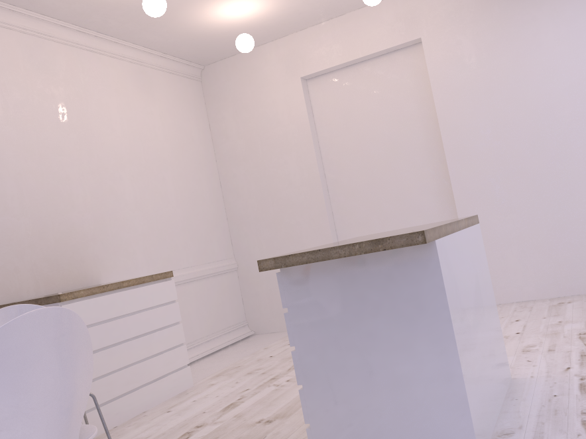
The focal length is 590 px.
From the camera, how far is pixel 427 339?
211cm

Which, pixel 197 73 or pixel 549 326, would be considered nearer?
pixel 549 326

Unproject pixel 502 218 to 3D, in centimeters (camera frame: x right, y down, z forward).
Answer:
(181, -1, 512)

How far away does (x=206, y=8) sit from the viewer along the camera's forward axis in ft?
16.0

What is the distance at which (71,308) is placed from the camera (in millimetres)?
3372

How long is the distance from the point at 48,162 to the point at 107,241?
0.77 metres

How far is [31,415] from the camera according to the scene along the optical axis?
147 centimetres

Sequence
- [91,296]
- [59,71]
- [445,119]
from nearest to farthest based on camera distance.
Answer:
[91,296]
[59,71]
[445,119]

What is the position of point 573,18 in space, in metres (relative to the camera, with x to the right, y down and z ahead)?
(2.27, -1.63, 4.80)

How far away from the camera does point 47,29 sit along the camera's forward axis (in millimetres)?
4516

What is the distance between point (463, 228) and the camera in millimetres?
2592

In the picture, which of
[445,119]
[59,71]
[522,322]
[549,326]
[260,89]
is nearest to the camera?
[549,326]

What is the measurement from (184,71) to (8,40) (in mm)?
2146

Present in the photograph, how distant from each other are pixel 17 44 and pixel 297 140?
2.69 metres

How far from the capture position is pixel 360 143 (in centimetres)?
578

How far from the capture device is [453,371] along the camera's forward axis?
208cm

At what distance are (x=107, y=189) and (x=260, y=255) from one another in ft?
6.31

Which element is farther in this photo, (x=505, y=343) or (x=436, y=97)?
(x=436, y=97)

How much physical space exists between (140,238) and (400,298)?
3363 mm

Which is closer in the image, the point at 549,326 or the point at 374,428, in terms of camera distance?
the point at 374,428

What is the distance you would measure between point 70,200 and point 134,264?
80cm

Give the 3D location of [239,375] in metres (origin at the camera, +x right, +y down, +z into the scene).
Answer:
(-0.39, 1.14, 4.29)

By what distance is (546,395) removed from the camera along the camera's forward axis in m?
2.64
